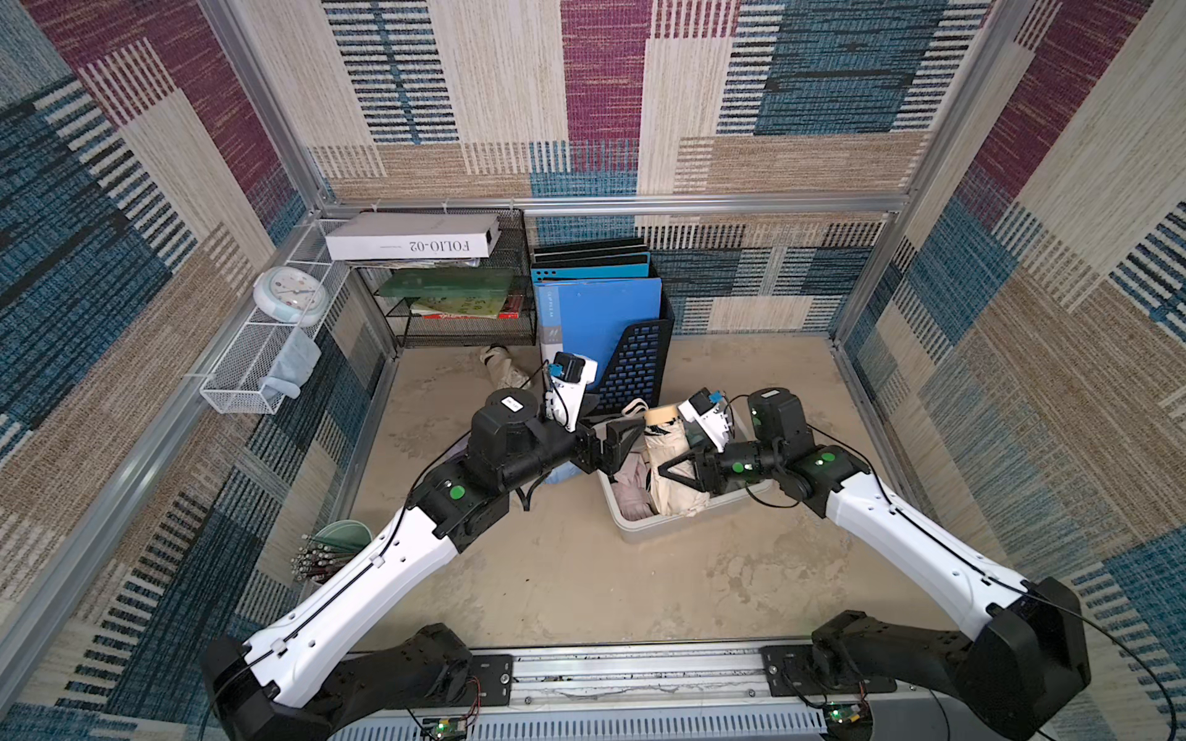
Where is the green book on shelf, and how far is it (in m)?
(413, 283), 0.994 m
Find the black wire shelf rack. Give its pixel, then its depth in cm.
(490, 301), 104.0 cm
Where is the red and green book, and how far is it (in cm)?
(509, 307), 103.9 cm
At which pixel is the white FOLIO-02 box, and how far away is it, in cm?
(463, 236), 80.5 cm
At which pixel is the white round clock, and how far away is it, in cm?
(295, 297), 76.6 cm
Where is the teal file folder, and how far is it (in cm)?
(635, 265), 96.3 cm
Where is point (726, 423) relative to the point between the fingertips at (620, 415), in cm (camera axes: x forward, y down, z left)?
3.0, 1.5, -15.8
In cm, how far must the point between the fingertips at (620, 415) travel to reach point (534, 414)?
19.8
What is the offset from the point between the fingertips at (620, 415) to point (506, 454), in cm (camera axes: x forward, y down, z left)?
-15.6, 3.3, 13.0
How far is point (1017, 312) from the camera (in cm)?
74.0
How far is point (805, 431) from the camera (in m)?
0.619
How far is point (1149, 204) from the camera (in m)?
0.557
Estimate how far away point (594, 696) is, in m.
0.739
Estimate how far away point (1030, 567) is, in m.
0.729
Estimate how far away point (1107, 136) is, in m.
0.601
